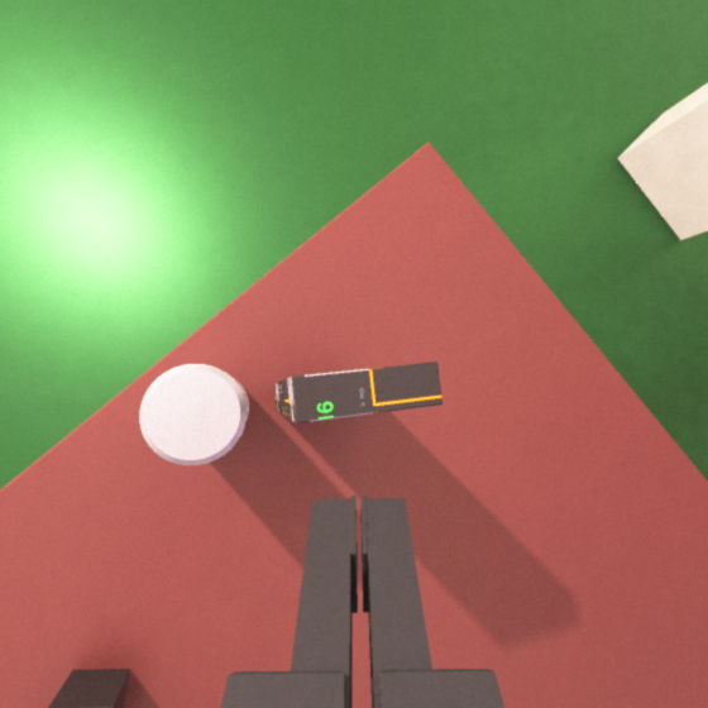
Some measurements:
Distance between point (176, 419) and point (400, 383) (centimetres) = 15
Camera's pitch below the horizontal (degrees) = 75
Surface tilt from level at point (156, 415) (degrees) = 0
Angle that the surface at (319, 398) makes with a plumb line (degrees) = 90
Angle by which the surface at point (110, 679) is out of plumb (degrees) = 0
